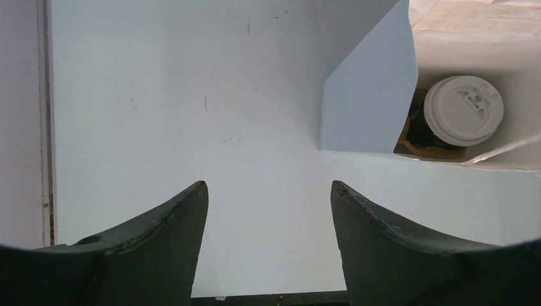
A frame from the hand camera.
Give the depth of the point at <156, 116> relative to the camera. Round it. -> About 44 cm
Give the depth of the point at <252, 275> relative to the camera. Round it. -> About 44 cm
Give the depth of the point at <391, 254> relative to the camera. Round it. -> About 7 cm
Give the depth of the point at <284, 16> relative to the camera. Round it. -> About 45 cm
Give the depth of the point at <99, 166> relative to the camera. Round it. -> About 44 cm
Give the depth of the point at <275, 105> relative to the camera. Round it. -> About 45 cm
